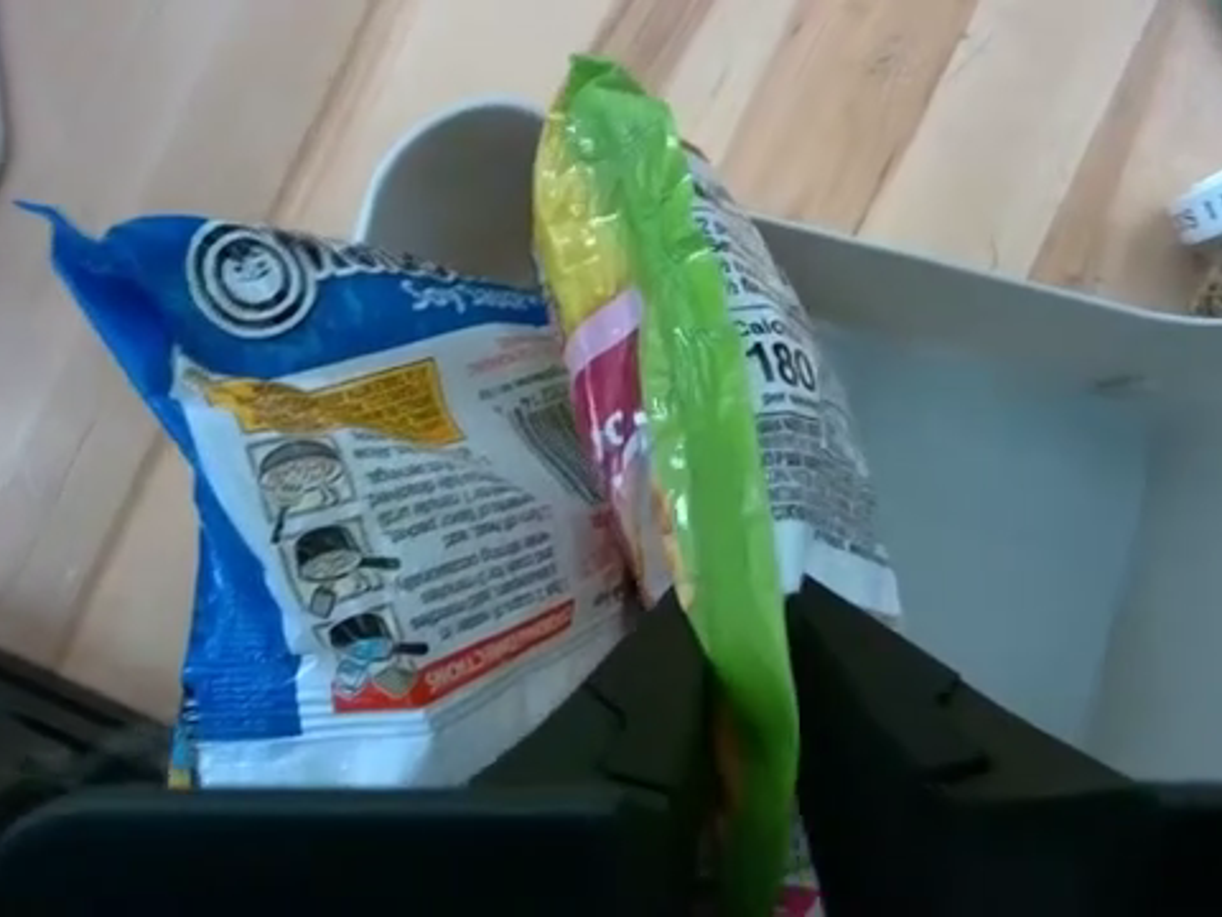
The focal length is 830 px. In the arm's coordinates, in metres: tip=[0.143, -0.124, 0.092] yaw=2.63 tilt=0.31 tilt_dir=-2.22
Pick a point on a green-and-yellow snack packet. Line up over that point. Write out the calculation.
Green-and-yellow snack packet: pixel (670, 383)
Where the gripper would land: (740, 609)
Error right in the image ≈ -0.010 m
Error up in the image ≈ 0.028 m
Image right, in the arm's axes = (cos(yaw), sin(yaw)) = (cos(2.63), sin(2.63)) = (-0.872, 0.490)
Image up, in the arm's axes = (-sin(yaw), cos(yaw)) = (-0.490, -0.872)
Move = error right × image right + error up × image up = -0.010 × (-0.872, 0.490) + 0.028 × (-0.490, -0.872) = (-0.005, -0.029) m
New position = tip + move = (0.143, -0.124) + (-0.005, -0.029) = (0.138, -0.153) m
Distance to move = √((-0.005)² + (-0.029)²) = 0.029 m
Lined up to begin with (within 0.02 m)? 0.029 ≥ 0.02, so no
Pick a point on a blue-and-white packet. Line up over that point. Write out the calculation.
Blue-and-white packet: pixel (339, 538)
Where the gripper would land: (740, 609)
Error right in the image ≈ -0.048 m
Error up in the image ≈ 0.011 m
Image right, in the arm's axes = (cos(yaw), sin(yaw)) = (cos(2.63), sin(2.63)) = (-0.872, 0.490)
Image up, in the arm's axes = (-sin(yaw), cos(yaw)) = (-0.490, -0.872)
Move = error right × image right + error up × image up = -0.048 × (-0.872, 0.490) + 0.011 × (-0.490, -0.872) = (0.036, -0.033) m
New position = tip + move = (0.143, -0.124) + (0.036, -0.033) = (0.179, -0.157) m
Distance to move = √(0.036² + (-0.033)²) = 0.049 m
Lined up to begin with (within 0.02 m)? 0.049 ≥ 0.02, so no
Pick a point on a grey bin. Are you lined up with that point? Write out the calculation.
Grey bin: pixel (1167, 513)
Where the gripper would land: (740, 609)
Error right in the image ≈ 0.125 m
Error up in the image ≈ 0.002 m
Image right, in the arm's axes = (cos(yaw), sin(yaw)) = (cos(2.63), sin(2.63)) = (-0.872, 0.490)
Image up, in the arm's axes = (-sin(yaw), cos(yaw)) = (-0.490, -0.872)
Move = error right × image right + error up × image up = 0.125 × (-0.872, 0.490) + 0.002 × (-0.490, -0.872) = (-0.110, 0.060) m
New position = tip + move = (0.143, -0.124) + (-0.110, 0.060) = (0.033, -0.064) m
Distance to move = √((-0.110)² + 0.060²) = 0.125 m
Lined up (within 0.02 m)? 0.125 ≥ 0.02, so no
